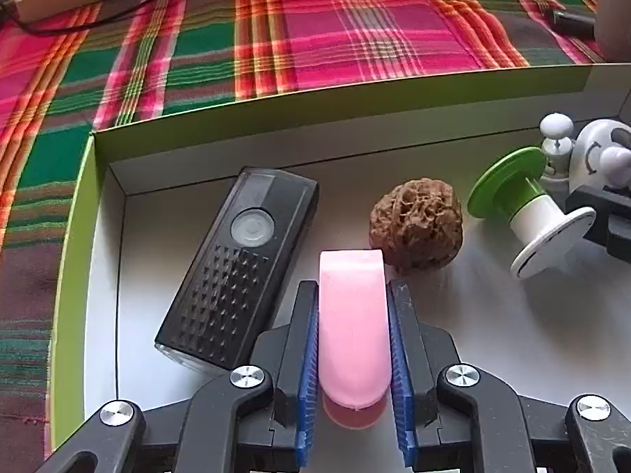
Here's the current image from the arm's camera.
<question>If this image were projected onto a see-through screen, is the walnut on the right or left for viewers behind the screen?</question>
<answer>left</answer>
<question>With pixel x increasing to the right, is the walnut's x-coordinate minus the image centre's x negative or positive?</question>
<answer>positive</answer>
